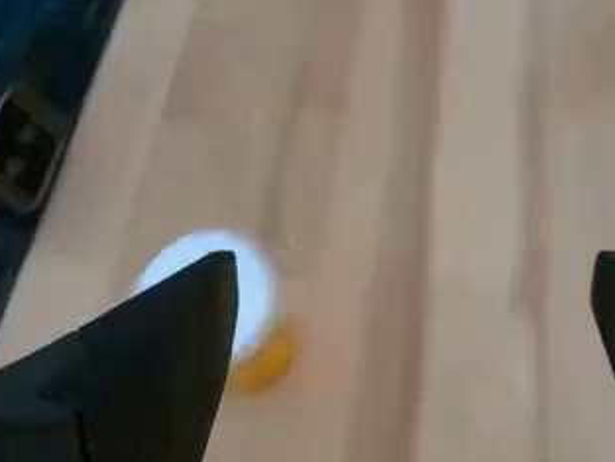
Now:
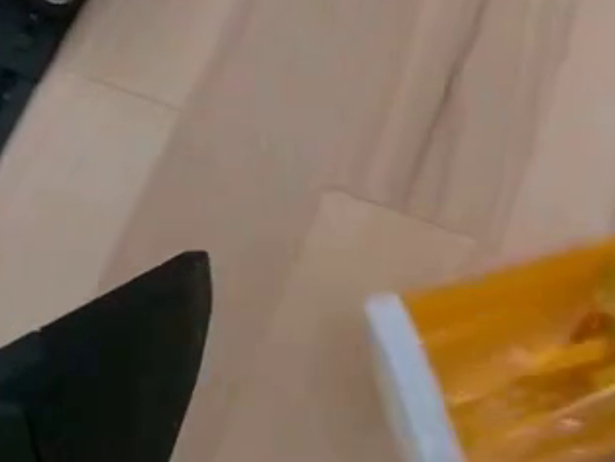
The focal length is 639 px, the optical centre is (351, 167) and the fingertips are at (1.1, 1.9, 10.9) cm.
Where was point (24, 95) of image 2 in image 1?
[16, 266]
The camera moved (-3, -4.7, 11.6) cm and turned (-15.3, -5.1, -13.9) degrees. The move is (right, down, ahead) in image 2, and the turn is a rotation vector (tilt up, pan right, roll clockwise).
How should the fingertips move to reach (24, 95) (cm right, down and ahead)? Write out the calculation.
In image 1: (16, 266)
Lens distortion: small
Without the rotation = (16, 266) rotated by (15.3, 5.1, 13.9) degrees = (89, 21)
Disparity in y = 21 - 95 = -74 px
Pixels from centre = 21 - 167 = -146 px
Depth = (focal length * move down - pixels from centre * move ahead) / disparity = (639 * (-4.7) - (-146) * 11.6) / (-74) = (-3003.3 - (-1693.6)) / (-74) = -1309.7 / (-74) = 17.7 cm
Right of the camera = (x - centre x) * depth / focal length = (24 - 351) * 17.7 / 639 = -9.1 cm
Down from the camera = (y - centre y) * depth / focal length = (95 - 167) * 17.7 / 639 = -2.0 cm
Offset = (right, down, depth) - fingertips = (-9.1, -2.0, 17.7) - (1.1, 1.9, 10.9) = (-10.2, -3.9, 6.8) cm
Between the fingers? no
